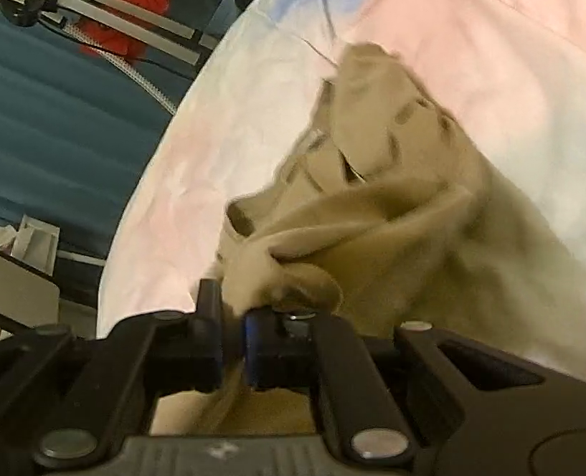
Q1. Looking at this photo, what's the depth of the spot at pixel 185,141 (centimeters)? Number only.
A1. 77.8

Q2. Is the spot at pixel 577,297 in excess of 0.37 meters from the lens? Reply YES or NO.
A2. NO

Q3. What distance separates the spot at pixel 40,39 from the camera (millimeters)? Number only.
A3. 1581

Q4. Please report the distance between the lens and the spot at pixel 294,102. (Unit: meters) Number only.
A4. 0.535

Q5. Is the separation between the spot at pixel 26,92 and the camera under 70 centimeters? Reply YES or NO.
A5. NO

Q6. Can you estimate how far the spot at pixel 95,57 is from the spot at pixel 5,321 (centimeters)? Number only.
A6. 94.6

